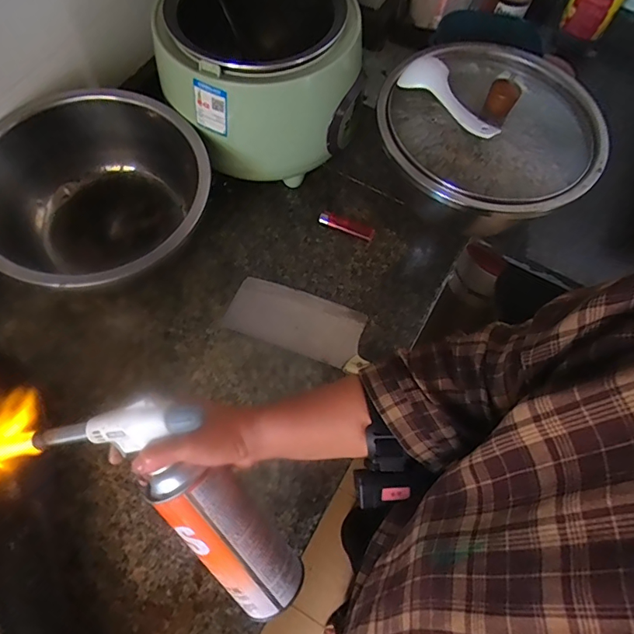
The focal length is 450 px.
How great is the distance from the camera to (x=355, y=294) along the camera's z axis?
0.644 meters

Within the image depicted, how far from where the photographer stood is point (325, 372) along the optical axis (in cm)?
58.8

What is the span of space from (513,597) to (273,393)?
40.9 cm

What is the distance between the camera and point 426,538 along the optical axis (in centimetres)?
26.6

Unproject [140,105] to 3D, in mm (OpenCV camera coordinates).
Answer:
(-233, -279, 597)

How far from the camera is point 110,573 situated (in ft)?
1.605

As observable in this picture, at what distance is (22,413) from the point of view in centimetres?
47.8

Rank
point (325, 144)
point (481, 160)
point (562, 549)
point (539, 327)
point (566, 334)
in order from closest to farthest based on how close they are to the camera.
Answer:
point (562, 549), point (566, 334), point (539, 327), point (481, 160), point (325, 144)

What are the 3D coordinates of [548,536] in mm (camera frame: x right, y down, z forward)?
(103, 98, 202)

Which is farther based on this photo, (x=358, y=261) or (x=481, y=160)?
(x=358, y=261)

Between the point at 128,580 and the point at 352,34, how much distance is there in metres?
0.705

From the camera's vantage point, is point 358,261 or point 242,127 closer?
point 242,127

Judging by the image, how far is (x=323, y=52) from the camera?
588 mm

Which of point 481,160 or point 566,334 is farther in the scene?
point 481,160

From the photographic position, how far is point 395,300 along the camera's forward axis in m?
0.642

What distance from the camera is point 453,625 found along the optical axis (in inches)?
8.78

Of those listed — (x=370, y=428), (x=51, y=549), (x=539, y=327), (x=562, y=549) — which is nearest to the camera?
(x=562, y=549)

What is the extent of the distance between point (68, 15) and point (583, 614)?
0.813m

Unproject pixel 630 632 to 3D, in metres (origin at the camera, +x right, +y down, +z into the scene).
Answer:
(0.114, 0.115, 0.165)

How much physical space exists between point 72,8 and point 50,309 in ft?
1.335

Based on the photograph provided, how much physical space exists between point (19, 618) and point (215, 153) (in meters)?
0.567

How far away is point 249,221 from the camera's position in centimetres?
69.1

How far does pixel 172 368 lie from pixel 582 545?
1.635ft
